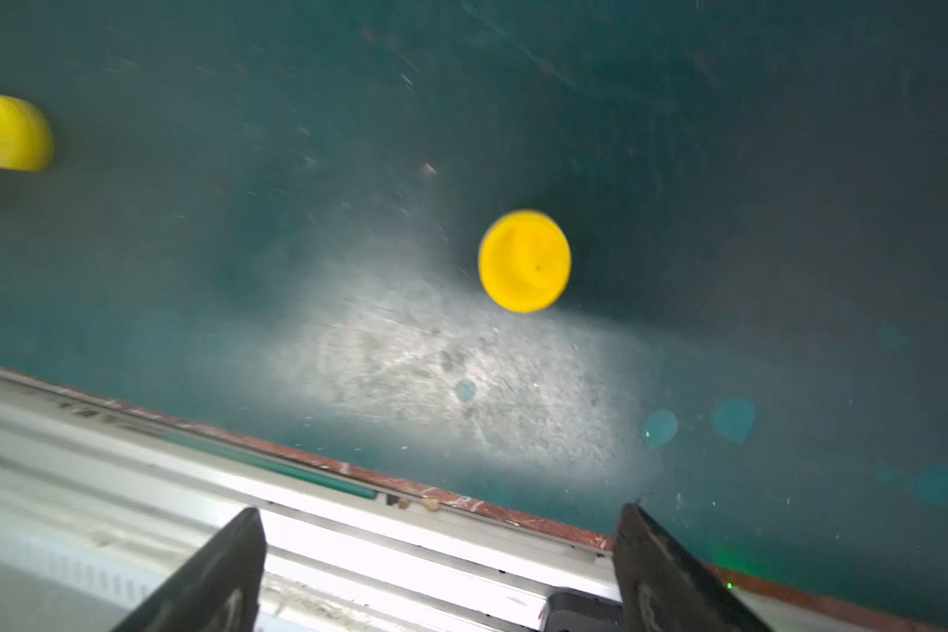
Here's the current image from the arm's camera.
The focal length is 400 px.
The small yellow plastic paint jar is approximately 1.2 inches in width.
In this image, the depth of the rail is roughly 8.5 inches.
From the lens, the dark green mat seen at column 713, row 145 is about 5.7 inches away.
